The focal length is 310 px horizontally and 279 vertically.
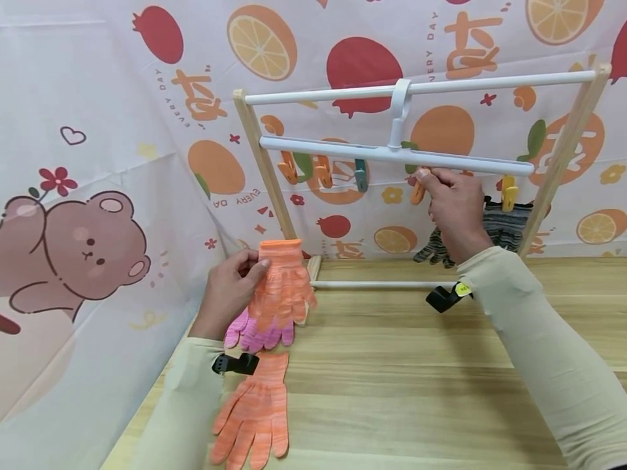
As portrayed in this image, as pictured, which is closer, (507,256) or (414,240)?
(507,256)

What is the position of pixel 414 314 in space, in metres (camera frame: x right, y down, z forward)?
(0.203, 0.179, 0.600)

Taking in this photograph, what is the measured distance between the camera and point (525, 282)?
0.977ft

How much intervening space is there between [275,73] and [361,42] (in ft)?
0.462

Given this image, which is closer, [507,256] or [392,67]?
[507,256]

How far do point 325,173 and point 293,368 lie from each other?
0.372 m

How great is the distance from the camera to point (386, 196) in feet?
2.011

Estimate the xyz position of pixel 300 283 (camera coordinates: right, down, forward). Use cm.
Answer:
(-2.1, 9.0, 52.4)

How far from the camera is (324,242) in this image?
74.3 cm

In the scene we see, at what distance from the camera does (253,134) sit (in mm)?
433

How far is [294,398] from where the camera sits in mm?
500

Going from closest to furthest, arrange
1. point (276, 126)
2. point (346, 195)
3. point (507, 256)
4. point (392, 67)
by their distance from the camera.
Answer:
1. point (507, 256)
2. point (392, 67)
3. point (276, 126)
4. point (346, 195)

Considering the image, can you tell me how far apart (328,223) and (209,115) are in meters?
0.320

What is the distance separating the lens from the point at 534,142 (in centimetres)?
49.9

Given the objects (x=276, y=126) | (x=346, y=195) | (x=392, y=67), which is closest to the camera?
(x=392, y=67)

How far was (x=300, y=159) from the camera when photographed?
0.584 metres

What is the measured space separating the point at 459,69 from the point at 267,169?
1.084 feet

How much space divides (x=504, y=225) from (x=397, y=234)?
265mm

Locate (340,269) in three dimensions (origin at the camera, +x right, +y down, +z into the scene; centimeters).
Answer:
(6.7, 9.5, 75.3)

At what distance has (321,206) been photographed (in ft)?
2.131

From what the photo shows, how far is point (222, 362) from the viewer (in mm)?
397

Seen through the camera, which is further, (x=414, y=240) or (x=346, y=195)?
(x=414, y=240)

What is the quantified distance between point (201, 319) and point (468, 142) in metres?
0.536
